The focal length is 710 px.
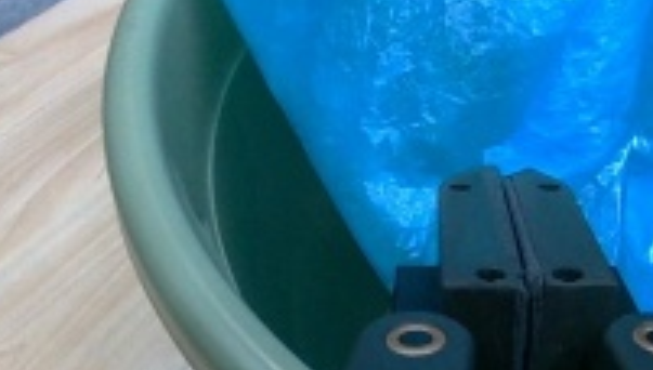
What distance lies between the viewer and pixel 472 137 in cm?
13.4

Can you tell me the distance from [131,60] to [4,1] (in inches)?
63.59

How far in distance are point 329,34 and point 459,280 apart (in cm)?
7.7

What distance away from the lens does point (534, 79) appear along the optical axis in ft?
0.444

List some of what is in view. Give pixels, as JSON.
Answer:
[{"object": "bucket", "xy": [147, 141]}]

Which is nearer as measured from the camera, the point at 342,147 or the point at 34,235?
the point at 342,147

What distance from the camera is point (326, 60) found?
0.462ft

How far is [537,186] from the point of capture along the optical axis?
100 mm

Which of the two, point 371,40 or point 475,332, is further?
point 371,40

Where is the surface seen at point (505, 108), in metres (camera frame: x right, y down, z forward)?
(0.035, -0.015, 0.134)

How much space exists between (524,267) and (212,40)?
0.094 meters

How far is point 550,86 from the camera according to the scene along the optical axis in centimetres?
13.4

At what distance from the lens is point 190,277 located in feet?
0.352

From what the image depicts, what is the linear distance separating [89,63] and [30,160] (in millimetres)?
80

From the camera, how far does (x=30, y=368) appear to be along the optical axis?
12.38 inches

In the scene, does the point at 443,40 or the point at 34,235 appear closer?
the point at 443,40

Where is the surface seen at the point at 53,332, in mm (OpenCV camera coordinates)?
(-117, 65, 325)

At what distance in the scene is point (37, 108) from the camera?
425mm
